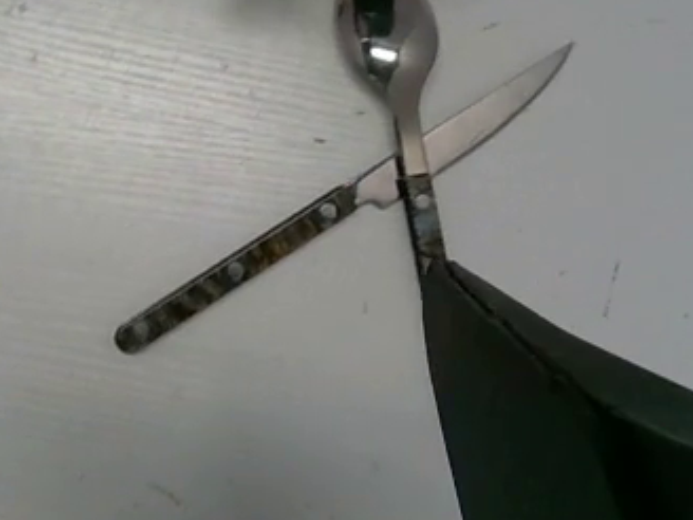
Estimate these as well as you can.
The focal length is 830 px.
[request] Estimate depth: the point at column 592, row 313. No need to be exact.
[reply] 380 mm
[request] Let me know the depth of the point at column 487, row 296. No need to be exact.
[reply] 127 mm
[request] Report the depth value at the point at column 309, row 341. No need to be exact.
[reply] 357 mm
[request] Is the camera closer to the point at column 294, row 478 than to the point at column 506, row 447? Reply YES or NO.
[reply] NO
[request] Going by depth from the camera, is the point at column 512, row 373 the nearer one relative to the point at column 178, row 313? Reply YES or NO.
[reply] YES
